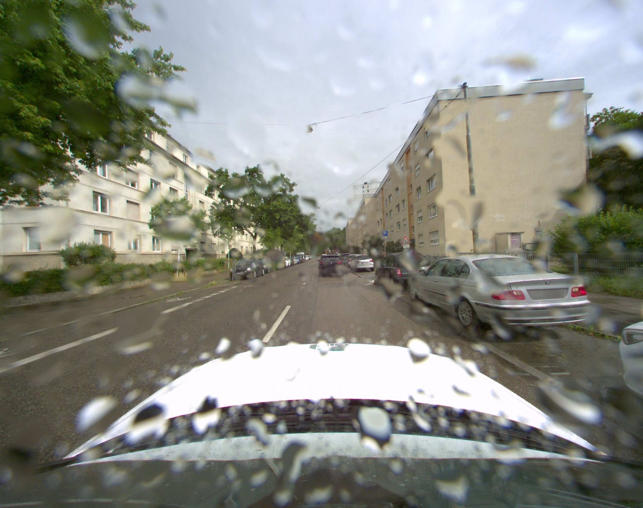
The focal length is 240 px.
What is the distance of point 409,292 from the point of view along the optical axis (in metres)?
7.60

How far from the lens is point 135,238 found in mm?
23087

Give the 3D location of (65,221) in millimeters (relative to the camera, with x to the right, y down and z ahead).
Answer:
(-18005, -2112, 16647)

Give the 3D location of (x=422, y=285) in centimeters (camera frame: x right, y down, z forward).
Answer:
(264, 88, 658)

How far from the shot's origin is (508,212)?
70.6 ft

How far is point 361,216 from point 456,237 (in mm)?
49733

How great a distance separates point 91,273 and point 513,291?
608 inches

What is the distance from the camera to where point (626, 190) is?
18416 millimetres

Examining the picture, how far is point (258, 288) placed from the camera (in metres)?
11.2

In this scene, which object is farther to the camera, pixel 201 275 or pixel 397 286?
pixel 201 275

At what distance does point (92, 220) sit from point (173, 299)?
1599 centimetres

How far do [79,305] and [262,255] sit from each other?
154 feet

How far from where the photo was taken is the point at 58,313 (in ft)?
24.5

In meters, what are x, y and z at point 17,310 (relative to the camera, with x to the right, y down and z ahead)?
(-9.94, 1.85, 7.75)

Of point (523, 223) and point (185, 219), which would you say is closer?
point (185, 219)

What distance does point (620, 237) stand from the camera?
8.36 metres

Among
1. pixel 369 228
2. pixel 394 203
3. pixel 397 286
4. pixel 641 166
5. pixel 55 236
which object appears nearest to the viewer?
pixel 397 286

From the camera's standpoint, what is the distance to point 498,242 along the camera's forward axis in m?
21.5

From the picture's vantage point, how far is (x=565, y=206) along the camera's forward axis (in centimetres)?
2128

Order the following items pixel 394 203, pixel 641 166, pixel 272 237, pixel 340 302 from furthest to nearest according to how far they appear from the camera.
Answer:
pixel 272 237 → pixel 394 203 → pixel 641 166 → pixel 340 302

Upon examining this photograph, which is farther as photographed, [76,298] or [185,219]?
[185,219]

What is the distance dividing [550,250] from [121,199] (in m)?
30.5

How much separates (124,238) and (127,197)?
380cm
